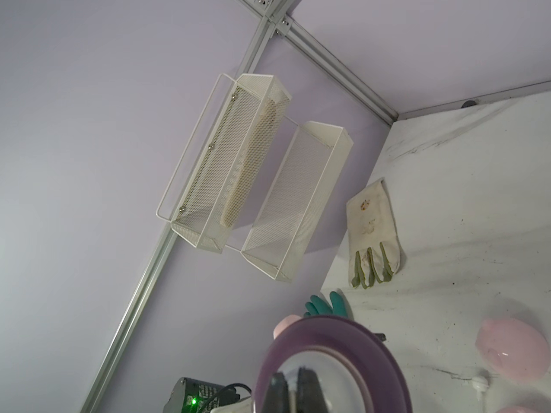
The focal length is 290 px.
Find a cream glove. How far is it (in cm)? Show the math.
Pixel: (371, 229)
Edge pixels: (371, 183), (374, 281)
Size in pixels = √((374 - 371)² + (281 - 183)²) = 98 px
Physical size ≈ 23.7 cm
Distance = focal length · physical size / size in pixels = 290 · 23.7 / 98 = 70.1 cm
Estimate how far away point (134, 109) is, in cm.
58.7
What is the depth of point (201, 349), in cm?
70.4
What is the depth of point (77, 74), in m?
0.55
